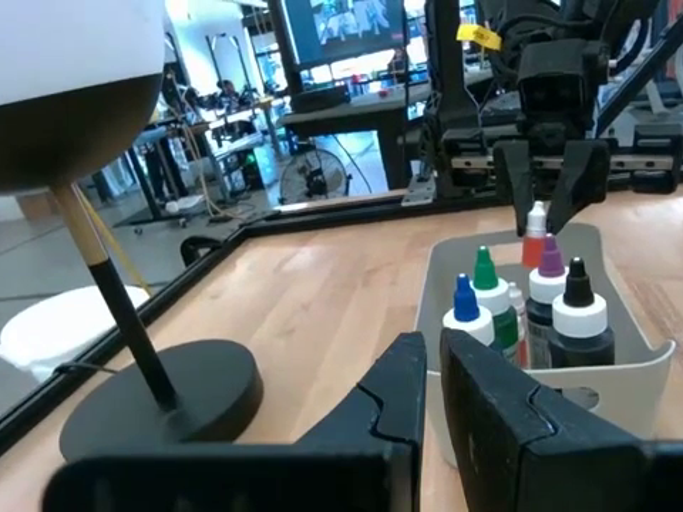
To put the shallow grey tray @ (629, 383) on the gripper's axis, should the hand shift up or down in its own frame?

down

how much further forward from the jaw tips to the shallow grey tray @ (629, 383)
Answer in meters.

0.096m

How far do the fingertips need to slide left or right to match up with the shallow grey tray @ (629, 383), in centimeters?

right 11.0cm

